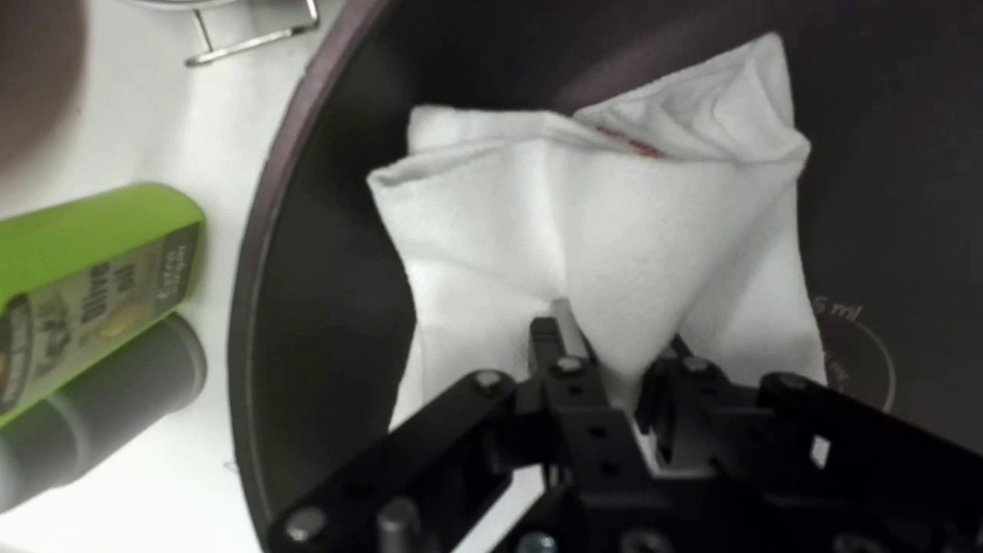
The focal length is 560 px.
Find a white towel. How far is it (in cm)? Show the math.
Position in the image: (616, 208)
Edges: (402, 258), (795, 208)
Apparent size = √((795 - 402)² + (258 - 208)²) = 396 px
Real size ≈ 10.8 cm
Distance from the camera = focal length × real size / apparent size = 560 × 10.8 / 396 = 15.3 cm
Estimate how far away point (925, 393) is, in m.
0.174
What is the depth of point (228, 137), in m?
0.181
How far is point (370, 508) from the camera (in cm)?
8.4
